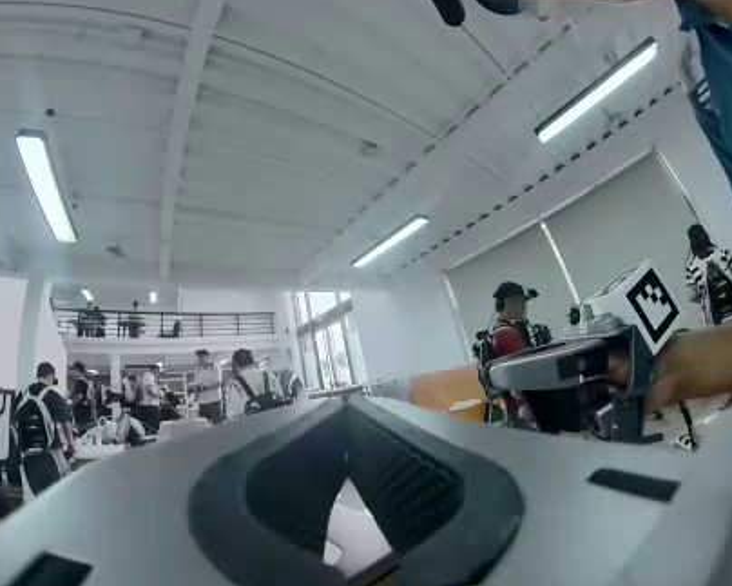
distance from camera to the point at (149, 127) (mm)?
Maybe 1194 mm.
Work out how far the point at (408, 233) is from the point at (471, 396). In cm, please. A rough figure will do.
Roughly 248 cm.
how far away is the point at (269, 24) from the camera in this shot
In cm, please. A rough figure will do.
Close to 90 cm.
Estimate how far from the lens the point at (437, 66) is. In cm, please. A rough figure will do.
It's 135 cm away.
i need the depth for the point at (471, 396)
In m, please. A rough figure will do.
The camera is 3.66 m from the point at (471, 396).
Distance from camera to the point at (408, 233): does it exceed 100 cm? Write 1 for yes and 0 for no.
1
